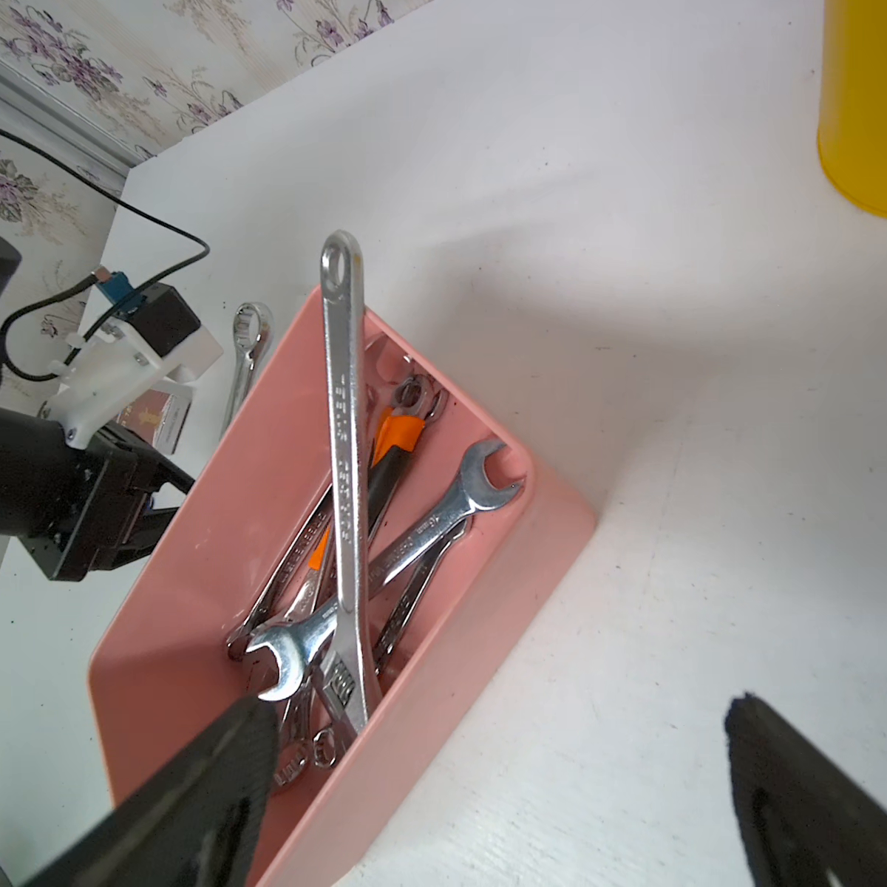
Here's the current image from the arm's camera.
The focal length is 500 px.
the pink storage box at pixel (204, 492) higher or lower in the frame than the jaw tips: higher
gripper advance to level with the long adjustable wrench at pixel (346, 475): 13.4 centimeters
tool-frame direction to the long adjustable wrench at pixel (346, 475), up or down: down
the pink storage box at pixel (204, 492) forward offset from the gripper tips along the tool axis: 16.8 centimeters
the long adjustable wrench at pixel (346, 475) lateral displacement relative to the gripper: left by 6.4 centimeters
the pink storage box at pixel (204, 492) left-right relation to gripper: left
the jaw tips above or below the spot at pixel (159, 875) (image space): above
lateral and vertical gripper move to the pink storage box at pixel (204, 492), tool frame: left by 15.4 centimeters / down by 5.6 centimeters
